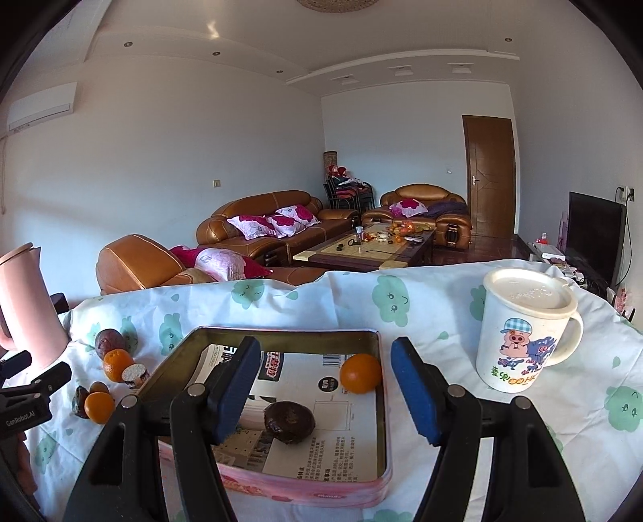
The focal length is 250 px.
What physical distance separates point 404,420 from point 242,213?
2812 mm

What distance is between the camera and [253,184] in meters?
3.085

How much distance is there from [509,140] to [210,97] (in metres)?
4.508

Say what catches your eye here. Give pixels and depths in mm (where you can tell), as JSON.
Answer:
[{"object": "white mug", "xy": [523, 333], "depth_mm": 143}, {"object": "tin", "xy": [382, 438]}]

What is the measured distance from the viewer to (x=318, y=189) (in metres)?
4.271

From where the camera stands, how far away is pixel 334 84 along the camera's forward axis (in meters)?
3.368

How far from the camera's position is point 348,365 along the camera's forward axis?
20.4 cm

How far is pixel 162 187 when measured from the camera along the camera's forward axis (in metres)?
2.017

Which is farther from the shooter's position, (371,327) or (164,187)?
(164,187)

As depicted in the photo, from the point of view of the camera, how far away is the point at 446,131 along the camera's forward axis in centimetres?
324.3

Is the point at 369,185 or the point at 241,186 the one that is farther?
the point at 369,185

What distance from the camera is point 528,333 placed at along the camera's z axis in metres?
0.139

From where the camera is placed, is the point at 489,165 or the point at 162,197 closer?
the point at 162,197

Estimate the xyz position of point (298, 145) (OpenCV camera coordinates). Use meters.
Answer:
(-0.432, -2.208, 3.712)

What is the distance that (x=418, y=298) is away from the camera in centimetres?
27.6

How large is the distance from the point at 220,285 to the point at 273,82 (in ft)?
13.403

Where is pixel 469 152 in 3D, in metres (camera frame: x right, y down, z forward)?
(2.424, -2.075, 3.211)

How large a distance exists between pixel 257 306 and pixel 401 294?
0.551ft
